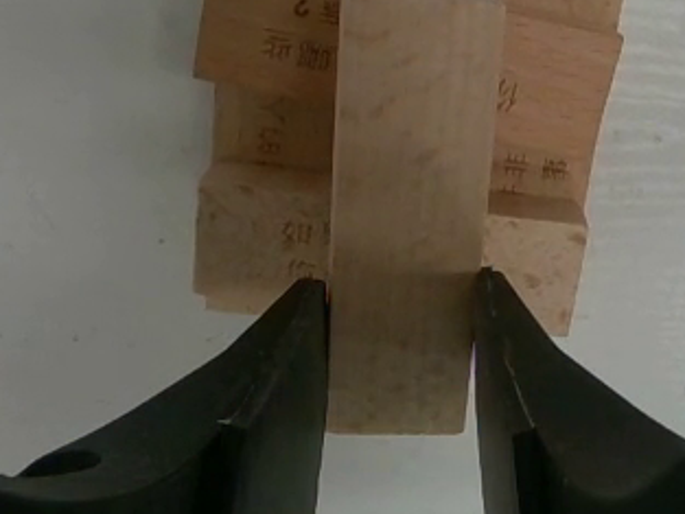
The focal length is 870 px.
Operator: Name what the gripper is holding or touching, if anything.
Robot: A plain, light-coloured wooden block is between the gripper's two dark fingers.
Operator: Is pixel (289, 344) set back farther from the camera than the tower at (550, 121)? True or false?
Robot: False
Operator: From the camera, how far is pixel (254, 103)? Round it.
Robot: 17 cm
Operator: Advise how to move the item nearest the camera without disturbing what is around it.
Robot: Keep a gentle, even grip on its sides and move it slowly so that it doesn't knock the pieces beneath it.
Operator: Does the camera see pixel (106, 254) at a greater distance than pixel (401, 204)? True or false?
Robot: True
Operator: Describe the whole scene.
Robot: Two dark gripper fingers reach in from the bottom of the view on either side of a plain wooden block. Behind it are more wooden blocks, several with dark characters marked on them, arranged in an uneven stack. The surface around them is pale and mostly bare.
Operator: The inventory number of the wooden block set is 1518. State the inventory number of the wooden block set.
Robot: 1518
